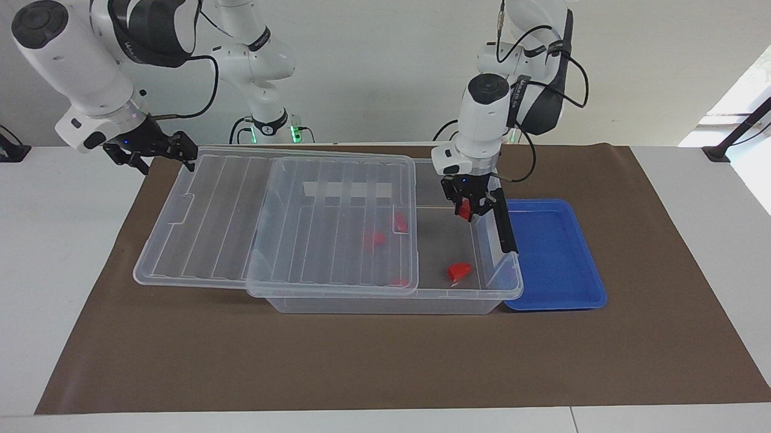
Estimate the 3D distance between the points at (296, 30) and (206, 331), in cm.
125.0
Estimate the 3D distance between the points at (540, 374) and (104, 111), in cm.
96.2
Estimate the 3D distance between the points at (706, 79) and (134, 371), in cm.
257.6
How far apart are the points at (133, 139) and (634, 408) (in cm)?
111.4
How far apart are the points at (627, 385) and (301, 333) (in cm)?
74.6
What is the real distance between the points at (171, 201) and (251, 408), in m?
0.49
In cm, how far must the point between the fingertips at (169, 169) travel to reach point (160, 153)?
8.4
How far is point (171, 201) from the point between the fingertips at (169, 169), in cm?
12.1
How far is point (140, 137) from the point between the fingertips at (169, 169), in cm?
14.8
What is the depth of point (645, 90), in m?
1.85
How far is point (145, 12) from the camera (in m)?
0.52
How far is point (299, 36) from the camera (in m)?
1.56
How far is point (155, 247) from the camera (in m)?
0.79
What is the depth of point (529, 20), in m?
0.74
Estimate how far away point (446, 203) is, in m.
1.11
